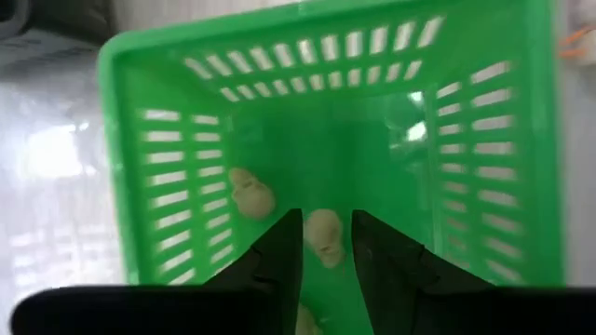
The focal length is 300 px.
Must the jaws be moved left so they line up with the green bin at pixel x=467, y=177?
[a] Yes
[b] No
[b]
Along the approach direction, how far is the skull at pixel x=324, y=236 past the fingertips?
11 millimetres
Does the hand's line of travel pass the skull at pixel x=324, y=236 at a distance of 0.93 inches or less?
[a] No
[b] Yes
[b]
